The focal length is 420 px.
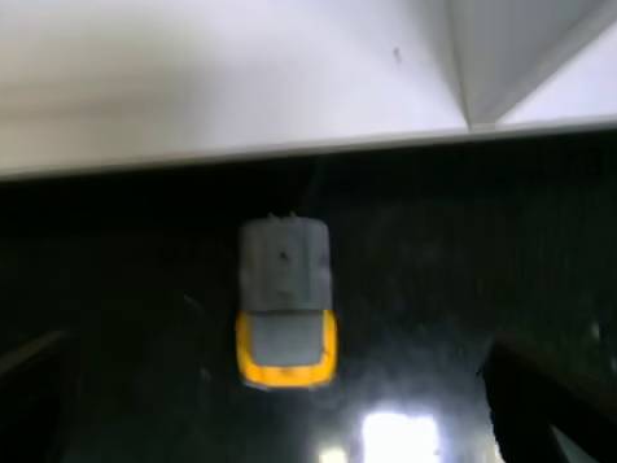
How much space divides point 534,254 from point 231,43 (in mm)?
241

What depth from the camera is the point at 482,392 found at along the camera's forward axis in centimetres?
28.2

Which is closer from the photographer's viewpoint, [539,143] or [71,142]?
[71,142]

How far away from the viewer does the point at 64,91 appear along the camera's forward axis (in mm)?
198

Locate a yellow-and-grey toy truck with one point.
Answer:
[287,318]

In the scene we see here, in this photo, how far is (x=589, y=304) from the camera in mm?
300

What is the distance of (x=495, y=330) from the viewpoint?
29.2 cm

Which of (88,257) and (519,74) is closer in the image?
(519,74)

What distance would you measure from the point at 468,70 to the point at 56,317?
292 mm

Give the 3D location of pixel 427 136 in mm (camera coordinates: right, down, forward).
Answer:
(56, -45, 209)

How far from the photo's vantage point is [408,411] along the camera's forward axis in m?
0.28

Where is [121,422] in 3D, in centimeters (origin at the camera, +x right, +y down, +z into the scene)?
(-12.3, 12.5, 26.1)

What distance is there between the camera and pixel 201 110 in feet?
0.66

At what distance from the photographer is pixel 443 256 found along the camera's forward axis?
0.984 ft

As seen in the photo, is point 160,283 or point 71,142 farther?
point 160,283

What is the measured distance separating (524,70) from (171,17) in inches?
6.46

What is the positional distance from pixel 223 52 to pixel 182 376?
0.660ft

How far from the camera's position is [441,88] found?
212mm
